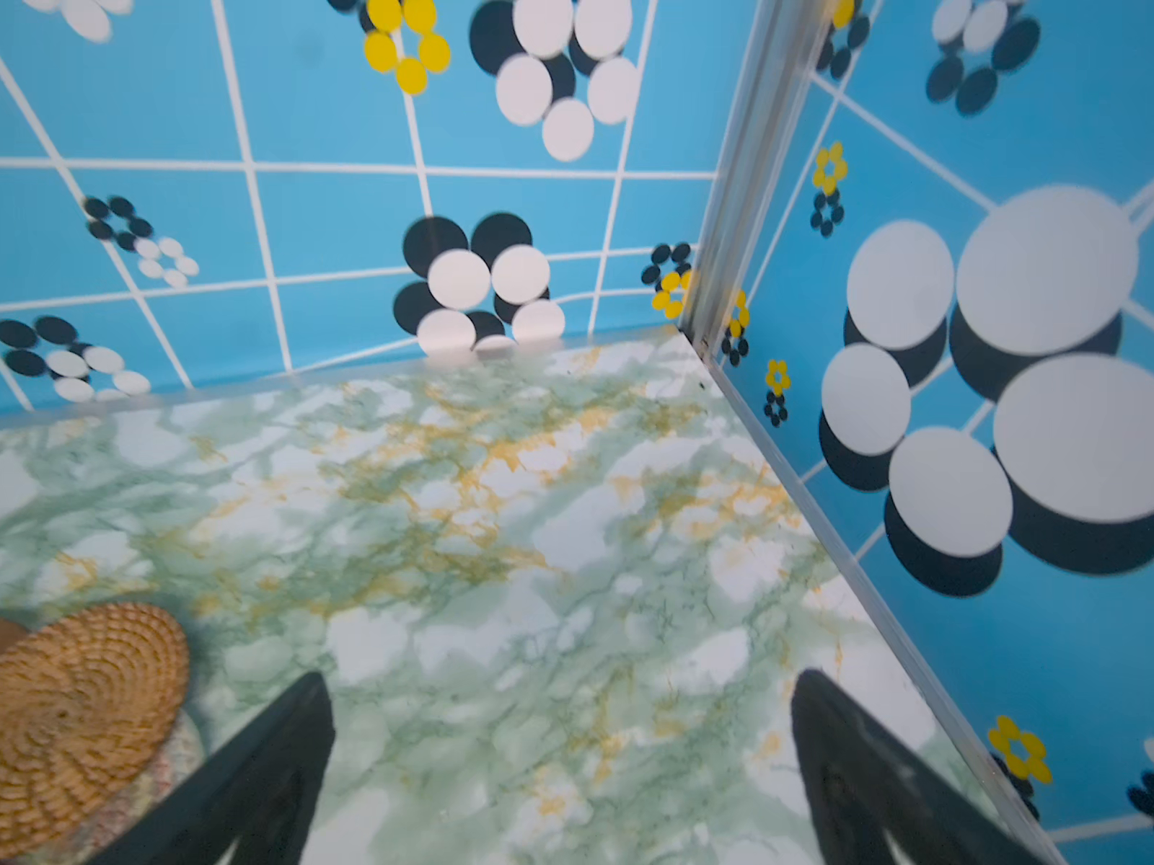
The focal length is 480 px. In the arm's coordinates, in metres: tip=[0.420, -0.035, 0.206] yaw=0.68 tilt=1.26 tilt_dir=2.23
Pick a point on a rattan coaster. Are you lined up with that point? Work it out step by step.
Rattan coaster: at (53, 728)
Going straight down, the gripper lands at: (525, 845)
Gap right in the image: about -0.235 m
Gap up in the image: about 0.038 m
Image right, in the arm's axes = (cos(yaw), sin(yaw)) = (cos(0.68), sin(0.68)) = (0.778, 0.629)
Image up, in the arm's axes = (-sin(yaw), cos(yaw)) = (-0.629, 0.778)
Move = gap right * image right + gap up * image up = -0.235 * (0.778, 0.629) + 0.038 * (-0.629, 0.778) = (-0.207, -0.118) m
Goal = tip + move = (0.420, -0.035) + (-0.207, -0.118) = (0.213, -0.153) m
Length of the move = sqrt((-0.207)^2 + (-0.118)^2) = 0.238 m
Lined up (within 0.02 m)? 0.238 >= 0.02, so no
